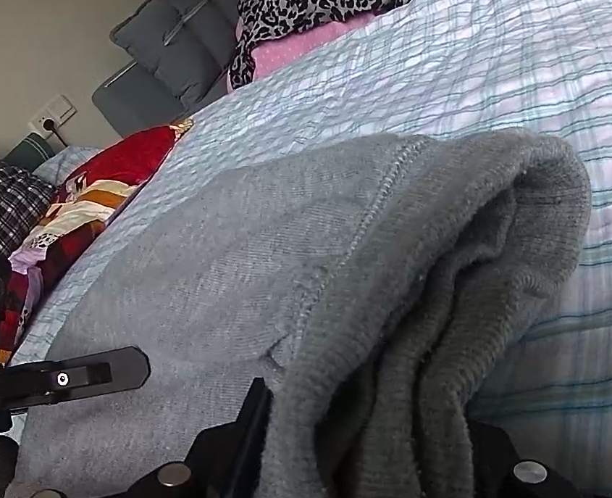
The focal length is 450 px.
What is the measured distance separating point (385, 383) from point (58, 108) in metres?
1.591

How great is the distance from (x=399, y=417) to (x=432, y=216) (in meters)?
0.044

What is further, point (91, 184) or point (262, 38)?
point (262, 38)

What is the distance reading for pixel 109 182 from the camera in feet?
2.601

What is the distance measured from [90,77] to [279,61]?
2.664 ft

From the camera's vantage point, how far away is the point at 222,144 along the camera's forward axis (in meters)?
0.699

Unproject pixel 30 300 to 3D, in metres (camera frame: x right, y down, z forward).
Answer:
(-0.443, 0.073, 0.611)

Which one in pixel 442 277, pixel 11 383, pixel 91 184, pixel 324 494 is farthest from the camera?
pixel 91 184

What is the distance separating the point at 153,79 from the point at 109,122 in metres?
0.222

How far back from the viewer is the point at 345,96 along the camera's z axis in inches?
21.08

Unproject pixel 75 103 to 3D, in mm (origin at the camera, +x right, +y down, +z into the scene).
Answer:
(-821, -520, 1371)

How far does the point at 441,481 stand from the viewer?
72mm

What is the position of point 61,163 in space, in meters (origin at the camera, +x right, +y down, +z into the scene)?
(-0.674, -0.241, 1.078)

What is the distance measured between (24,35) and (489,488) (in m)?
1.760

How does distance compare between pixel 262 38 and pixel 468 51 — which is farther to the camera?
pixel 262 38

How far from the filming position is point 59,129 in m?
1.305

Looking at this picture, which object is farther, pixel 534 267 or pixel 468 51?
pixel 468 51

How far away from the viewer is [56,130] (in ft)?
4.260

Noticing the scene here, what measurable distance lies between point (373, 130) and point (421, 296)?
0.302 meters

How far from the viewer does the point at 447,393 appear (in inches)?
3.35

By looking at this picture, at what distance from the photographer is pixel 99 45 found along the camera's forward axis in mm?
1483

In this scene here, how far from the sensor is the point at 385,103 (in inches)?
16.78

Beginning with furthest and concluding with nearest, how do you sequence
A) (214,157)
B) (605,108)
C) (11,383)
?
(214,157), (605,108), (11,383)
